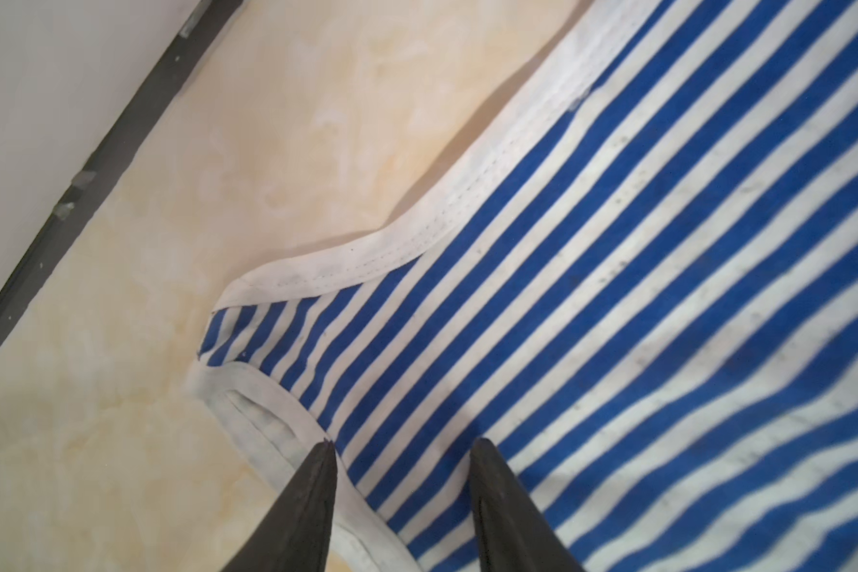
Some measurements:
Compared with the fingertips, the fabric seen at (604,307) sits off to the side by 2 inches to the right.
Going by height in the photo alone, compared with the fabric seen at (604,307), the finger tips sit lower.
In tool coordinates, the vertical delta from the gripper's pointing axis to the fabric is 2 inches up.
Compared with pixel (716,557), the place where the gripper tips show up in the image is higher.
